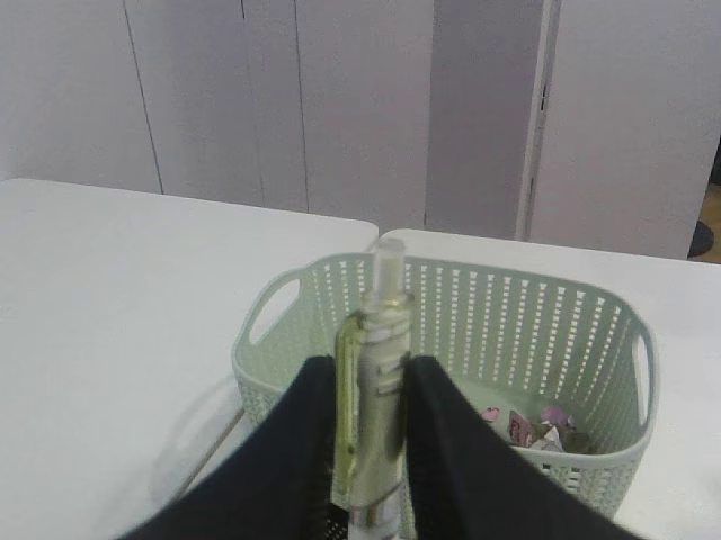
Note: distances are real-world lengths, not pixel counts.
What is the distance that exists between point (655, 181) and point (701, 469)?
43.46 inches

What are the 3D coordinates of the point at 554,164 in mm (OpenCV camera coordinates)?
(456, -204, 1309)

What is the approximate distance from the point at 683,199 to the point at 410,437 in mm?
1402

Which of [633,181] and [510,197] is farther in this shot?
[510,197]

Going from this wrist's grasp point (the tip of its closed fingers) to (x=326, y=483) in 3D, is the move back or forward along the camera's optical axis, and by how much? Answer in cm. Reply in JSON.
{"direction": "back", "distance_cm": 1.9}

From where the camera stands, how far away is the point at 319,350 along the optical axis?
395 mm

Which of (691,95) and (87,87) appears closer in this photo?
(87,87)

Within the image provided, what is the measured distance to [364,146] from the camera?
1.683m

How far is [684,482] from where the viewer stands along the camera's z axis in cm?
32.1

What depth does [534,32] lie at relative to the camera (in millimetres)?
1220

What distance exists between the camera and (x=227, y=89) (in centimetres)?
136.1

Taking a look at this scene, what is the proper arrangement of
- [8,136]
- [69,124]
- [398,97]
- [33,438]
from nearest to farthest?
[33,438] → [8,136] → [69,124] → [398,97]

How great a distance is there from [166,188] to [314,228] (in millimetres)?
661

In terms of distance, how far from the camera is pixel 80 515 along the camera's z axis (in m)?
0.313

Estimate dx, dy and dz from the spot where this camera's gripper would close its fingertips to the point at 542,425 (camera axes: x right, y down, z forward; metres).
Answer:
(0.103, 0.069, 0.202)

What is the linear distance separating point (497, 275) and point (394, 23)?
130.6cm

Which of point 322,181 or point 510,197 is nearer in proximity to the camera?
point 510,197

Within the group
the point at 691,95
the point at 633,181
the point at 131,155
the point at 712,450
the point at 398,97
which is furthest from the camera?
the point at 398,97

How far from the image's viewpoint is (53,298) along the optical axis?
522 mm

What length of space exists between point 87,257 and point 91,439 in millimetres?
285

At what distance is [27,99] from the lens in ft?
2.793

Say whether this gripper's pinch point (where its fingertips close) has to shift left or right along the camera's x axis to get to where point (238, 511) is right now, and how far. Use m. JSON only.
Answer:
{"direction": "left", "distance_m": 0.017}

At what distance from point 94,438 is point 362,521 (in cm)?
30.9

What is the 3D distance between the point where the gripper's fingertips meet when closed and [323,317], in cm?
27.9

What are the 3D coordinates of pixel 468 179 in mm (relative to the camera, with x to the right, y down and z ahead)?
(294, -199, 1523)

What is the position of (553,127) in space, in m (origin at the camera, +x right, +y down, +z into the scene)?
(0.440, -0.284, 1.273)

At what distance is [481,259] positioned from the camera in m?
0.571
